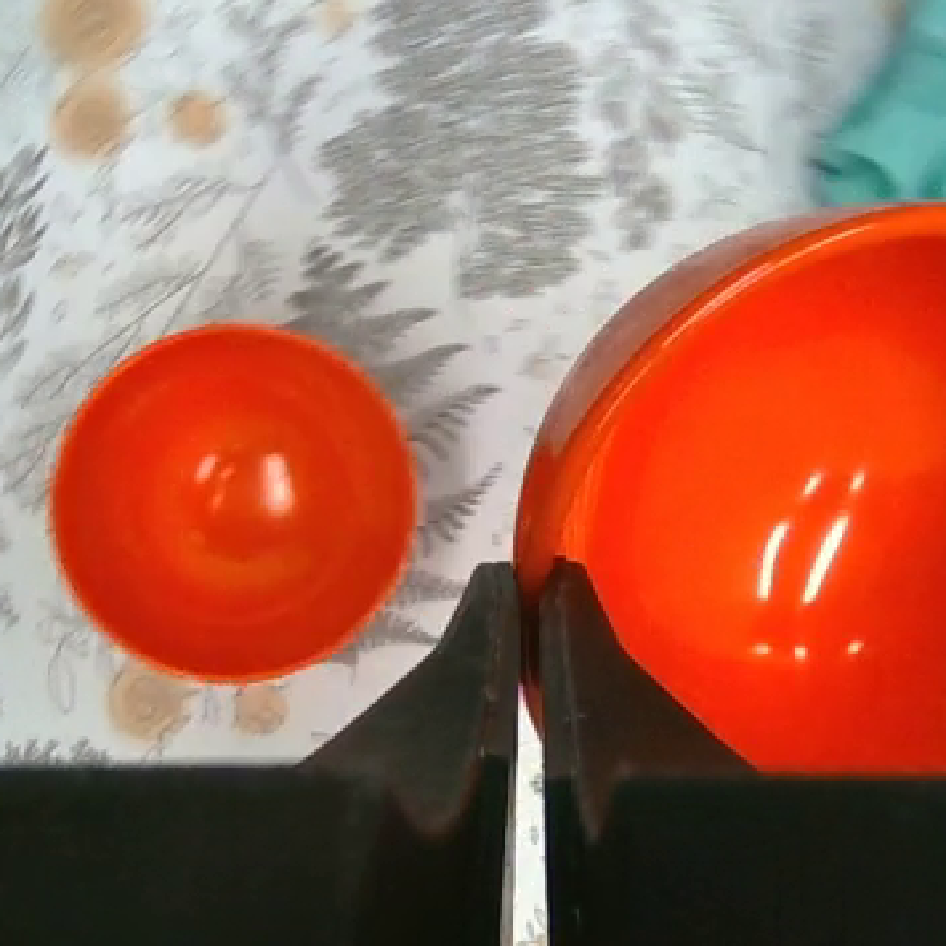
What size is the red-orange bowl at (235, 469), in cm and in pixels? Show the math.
Real span ≈ 11.2 cm
Opposite edges: (51, 503), (415, 503)
Span in pixels = 415 - 51 = 364 px
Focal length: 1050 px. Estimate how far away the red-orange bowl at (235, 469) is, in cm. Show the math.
Distance from the camera = focal length * real span / span in pixels = 1050 * 11.2 / 364 = 32.3 cm
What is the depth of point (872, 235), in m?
0.13
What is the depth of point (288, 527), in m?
0.35
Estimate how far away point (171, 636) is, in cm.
33.2
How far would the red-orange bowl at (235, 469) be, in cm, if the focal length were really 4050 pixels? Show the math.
Distance from the camera = focal length * real span / span in pixels = 4050 * 11.2 / 364 = 124.6 cm
